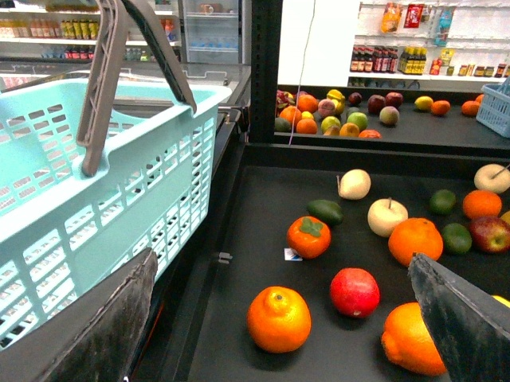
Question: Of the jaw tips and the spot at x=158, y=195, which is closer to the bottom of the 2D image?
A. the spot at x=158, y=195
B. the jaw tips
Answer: B. the jaw tips

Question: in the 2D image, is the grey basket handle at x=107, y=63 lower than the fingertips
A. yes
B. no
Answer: B. no

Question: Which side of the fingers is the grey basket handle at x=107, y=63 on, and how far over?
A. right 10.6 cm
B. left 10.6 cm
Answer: B. left 10.6 cm

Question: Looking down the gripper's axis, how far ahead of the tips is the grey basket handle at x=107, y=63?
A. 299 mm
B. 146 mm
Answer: B. 146 mm

